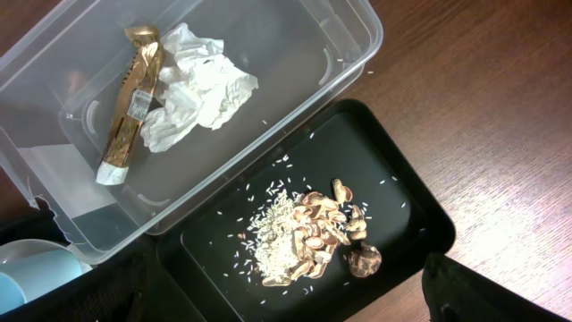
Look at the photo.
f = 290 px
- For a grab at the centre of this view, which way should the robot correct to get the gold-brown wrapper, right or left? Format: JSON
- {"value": "left"}
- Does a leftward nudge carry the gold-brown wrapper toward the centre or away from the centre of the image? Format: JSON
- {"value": "away from the centre"}
